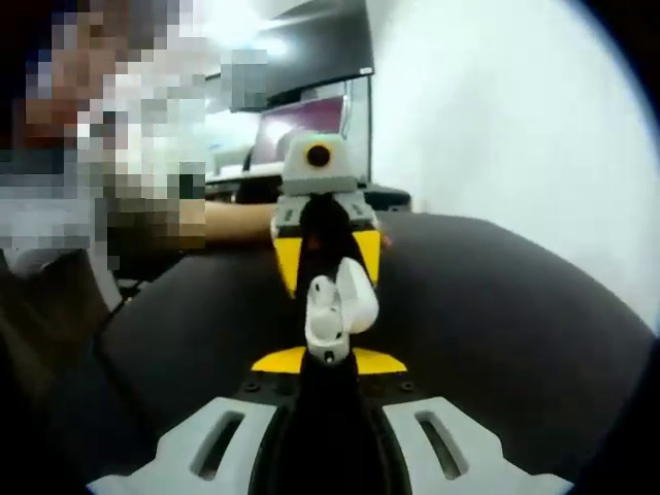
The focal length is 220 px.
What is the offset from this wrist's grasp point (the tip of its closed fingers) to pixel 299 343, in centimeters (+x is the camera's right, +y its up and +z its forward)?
(-3.1, -0.5, 0.1)

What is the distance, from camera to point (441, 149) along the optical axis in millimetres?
784

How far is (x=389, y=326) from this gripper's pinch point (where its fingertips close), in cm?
3.5

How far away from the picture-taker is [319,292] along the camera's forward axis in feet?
0.341

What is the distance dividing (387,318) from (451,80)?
3.114 ft

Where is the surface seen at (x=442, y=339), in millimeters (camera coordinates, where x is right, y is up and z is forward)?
(77, -62, 125)

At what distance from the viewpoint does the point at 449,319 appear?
0.478 feet

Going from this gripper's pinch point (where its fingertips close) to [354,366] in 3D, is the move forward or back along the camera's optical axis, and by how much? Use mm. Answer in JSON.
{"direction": "back", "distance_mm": 33}

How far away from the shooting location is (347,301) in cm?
9.4

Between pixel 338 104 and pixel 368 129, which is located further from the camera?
pixel 368 129

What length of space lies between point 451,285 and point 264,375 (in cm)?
19.2

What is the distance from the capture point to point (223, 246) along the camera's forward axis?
30.2 cm

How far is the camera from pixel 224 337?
0.419 feet

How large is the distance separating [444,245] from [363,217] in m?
0.207

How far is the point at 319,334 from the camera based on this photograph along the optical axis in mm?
95

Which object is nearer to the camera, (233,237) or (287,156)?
(287,156)

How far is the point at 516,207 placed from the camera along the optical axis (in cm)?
41.4

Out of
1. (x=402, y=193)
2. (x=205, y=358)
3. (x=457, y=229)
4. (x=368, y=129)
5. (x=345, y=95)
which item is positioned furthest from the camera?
(x=368, y=129)

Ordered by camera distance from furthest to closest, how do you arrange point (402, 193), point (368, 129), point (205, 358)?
point (368, 129) → point (402, 193) → point (205, 358)

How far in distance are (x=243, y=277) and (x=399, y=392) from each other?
187mm

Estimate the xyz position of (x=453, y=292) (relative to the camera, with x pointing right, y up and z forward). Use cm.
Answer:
(11.8, -4.1, 18.3)

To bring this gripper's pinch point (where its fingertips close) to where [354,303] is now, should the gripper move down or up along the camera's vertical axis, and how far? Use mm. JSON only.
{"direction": "up", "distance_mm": 32}

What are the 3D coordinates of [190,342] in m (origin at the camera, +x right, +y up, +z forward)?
(-0.095, -0.064, 0.117)

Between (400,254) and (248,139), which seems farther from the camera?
(248,139)

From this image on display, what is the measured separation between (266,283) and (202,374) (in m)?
0.117

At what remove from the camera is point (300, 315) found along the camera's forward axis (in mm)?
158

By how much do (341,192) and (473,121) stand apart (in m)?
0.676
